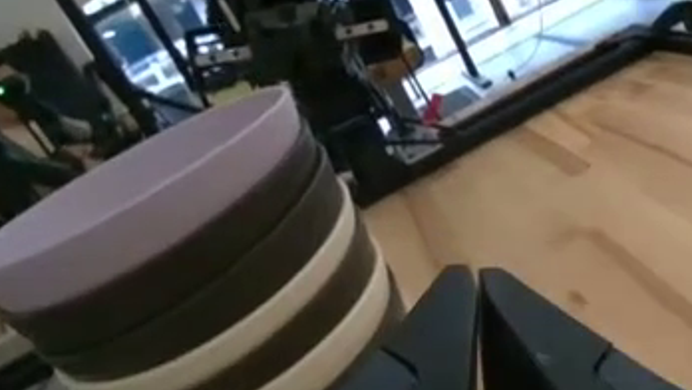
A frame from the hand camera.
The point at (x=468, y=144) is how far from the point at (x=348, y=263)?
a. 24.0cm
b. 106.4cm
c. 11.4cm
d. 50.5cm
d. 50.5cm
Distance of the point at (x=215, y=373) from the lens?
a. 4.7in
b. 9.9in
b. 9.9in
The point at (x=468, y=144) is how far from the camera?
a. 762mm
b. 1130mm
a. 762mm
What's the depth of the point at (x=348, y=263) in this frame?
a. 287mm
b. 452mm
a. 287mm
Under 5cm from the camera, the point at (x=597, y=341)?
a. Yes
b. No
b. No
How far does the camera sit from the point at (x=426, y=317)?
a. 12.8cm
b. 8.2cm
b. 8.2cm
